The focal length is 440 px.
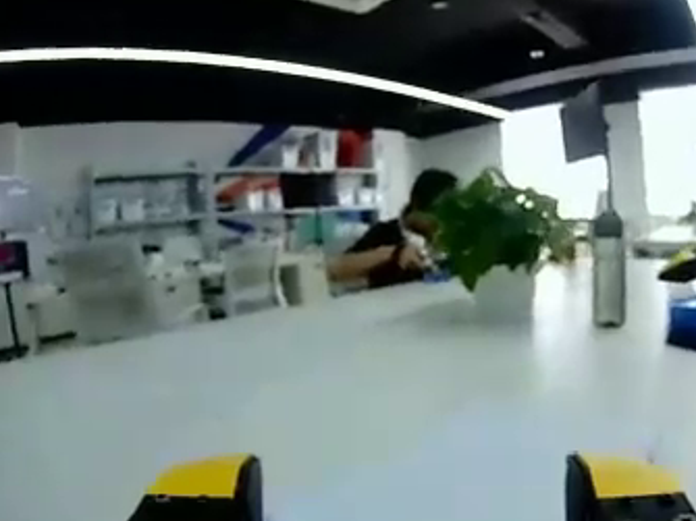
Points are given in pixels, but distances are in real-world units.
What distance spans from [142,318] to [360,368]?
3.943 ft

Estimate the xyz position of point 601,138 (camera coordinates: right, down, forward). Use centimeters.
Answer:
(123.1, -62.5, 185.6)

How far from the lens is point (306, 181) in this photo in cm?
456.5

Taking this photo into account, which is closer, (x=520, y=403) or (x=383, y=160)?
(x=520, y=403)

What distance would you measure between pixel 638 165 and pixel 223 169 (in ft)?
17.063

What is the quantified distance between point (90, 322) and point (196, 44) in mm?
2972

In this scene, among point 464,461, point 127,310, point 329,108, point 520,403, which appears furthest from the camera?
point 329,108

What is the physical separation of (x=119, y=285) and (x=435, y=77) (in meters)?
4.890

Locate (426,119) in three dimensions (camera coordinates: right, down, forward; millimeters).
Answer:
(1230, -2292, 6781)

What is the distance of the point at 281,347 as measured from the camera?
0.908 metres

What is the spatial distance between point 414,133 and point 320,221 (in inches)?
133.35

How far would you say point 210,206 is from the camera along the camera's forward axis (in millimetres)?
5208

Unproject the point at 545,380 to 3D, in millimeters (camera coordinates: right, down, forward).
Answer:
(276, 171, 560)

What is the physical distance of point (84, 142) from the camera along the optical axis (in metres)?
4.327

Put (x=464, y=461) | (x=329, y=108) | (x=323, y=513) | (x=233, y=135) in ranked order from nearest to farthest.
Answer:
(x=323, y=513)
(x=464, y=461)
(x=233, y=135)
(x=329, y=108)

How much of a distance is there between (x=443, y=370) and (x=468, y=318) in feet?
1.229

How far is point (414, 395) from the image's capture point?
0.580 meters

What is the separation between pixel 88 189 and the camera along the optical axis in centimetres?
440.0

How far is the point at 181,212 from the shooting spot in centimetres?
501.6

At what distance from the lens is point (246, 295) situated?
3126mm

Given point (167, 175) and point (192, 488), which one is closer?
point (192, 488)

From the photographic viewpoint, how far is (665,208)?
4178 mm
